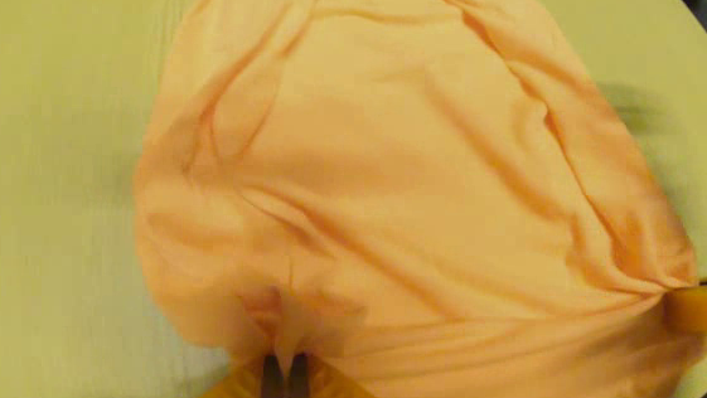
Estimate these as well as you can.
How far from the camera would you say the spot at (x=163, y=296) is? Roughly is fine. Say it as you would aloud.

Fourteen centimetres.

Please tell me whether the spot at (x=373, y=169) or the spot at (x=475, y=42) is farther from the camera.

The spot at (x=475, y=42).

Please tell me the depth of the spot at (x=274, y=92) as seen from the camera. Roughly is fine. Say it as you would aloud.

Eighteen centimetres.

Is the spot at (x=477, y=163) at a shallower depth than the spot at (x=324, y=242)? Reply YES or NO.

NO.

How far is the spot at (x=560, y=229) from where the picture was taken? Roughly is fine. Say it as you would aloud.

Twenty centimetres.

